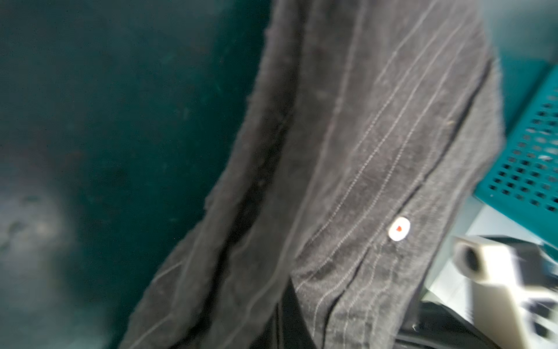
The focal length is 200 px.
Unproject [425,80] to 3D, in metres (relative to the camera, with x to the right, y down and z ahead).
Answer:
(0.062, -0.035, 0.082)

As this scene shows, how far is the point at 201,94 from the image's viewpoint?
55 millimetres

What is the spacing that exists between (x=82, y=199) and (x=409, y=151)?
0.410 ft

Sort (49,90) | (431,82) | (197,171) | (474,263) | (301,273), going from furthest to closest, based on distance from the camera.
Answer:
1. (474,263)
2. (301,273)
3. (431,82)
4. (197,171)
5. (49,90)

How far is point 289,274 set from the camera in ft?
0.249

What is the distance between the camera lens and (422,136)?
9.6 centimetres

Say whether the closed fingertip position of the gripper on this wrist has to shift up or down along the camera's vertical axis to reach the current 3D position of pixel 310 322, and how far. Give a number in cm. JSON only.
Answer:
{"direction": "down", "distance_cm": 4.0}

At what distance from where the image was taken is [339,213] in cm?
10.7

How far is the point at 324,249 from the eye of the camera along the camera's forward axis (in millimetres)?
111

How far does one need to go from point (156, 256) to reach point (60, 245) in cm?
2.4

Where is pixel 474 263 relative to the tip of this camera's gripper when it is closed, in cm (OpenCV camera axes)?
(15.1, 1.6, 5.4)

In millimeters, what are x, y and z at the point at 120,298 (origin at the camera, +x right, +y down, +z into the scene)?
(-51, 40, 64)

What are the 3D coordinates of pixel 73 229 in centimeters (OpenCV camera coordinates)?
(-5.3, 1.4, 5.0)

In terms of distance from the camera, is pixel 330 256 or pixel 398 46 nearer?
pixel 398 46

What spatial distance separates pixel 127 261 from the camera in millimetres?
61

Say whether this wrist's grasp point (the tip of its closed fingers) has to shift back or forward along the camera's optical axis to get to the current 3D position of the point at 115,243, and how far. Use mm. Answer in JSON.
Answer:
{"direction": "back", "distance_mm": 37}

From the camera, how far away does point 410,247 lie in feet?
0.463

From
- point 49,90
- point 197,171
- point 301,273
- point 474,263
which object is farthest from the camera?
point 474,263

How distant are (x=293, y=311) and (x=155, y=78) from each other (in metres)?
0.079

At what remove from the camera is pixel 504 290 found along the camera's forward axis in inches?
5.65

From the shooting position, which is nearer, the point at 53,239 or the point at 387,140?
the point at 53,239

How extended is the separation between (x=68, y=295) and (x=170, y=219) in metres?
0.032

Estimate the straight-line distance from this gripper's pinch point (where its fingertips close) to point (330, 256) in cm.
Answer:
3.8

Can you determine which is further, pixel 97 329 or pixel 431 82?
pixel 431 82

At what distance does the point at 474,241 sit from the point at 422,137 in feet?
0.363

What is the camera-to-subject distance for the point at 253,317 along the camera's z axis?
2.67 inches

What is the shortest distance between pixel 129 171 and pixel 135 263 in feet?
0.099
